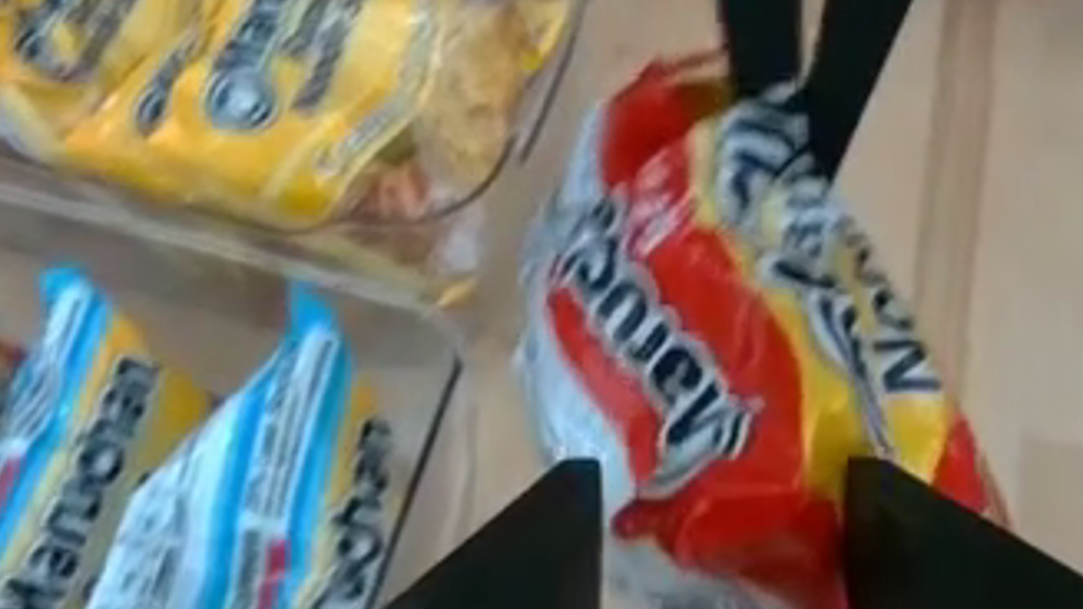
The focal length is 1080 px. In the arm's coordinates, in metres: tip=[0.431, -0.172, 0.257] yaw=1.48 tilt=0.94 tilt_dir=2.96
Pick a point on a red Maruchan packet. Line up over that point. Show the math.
Red Maruchan packet: at (723, 365)
Spot straight below the gripper: (718, 498)
Gap right in the image: about 0.002 m
Gap up in the image: about 0.015 m
Image right, in the arm's axes = (cos(yaw), sin(yaw)) = (cos(1.48), sin(1.48)) = (0.091, 0.996)
Image up, in the arm's axes = (-sin(yaw), cos(yaw)) = (-0.996, 0.091)
Move = gap right * image right + gap up * image up = 0.002 * (0.091, 0.996) + 0.015 * (-0.996, 0.091) = (-0.015, 0.003) m
Goal = tip + move = (0.431, -0.172) + (-0.015, 0.003) = (0.416, -0.169) m
Length of the move = sqrt((-0.015)^2 + 0.003^2) = 0.015 m
Lined up before the move (within 0.02 m)? 0.015 < 0.02, so yes
